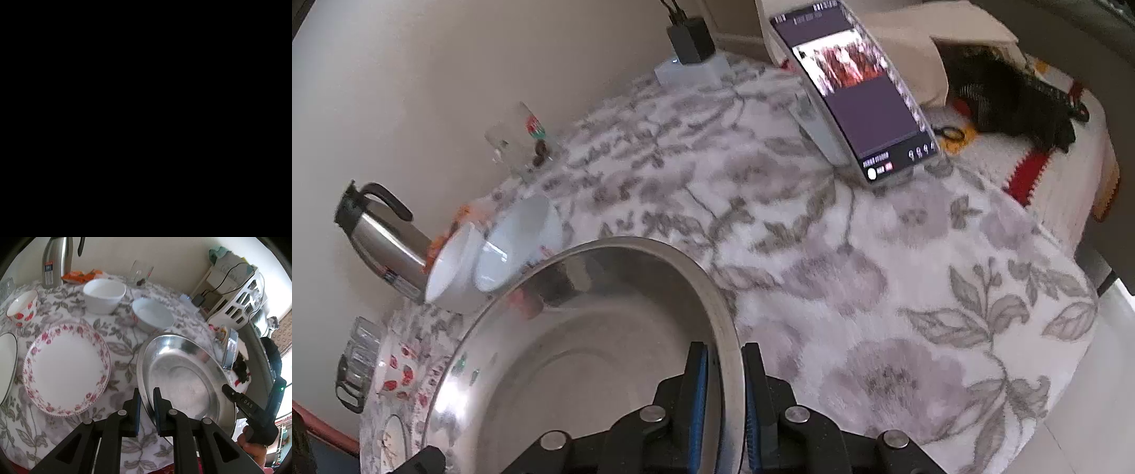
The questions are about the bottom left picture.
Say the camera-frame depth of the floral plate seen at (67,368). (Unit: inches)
Approximately 6.7 inches.
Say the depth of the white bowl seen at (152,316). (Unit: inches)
Approximately 11.7 inches.
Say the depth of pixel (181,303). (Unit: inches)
Approximately 18.6 inches.
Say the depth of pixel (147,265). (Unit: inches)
Approximately 11.8 inches.
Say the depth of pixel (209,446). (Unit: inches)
Approximately 1.7 inches.
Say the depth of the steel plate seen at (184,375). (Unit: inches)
Approximately 8.2 inches.
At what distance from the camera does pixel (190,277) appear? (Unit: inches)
Somewhere near 19.5 inches.
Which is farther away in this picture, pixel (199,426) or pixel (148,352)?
My answer is pixel (148,352).
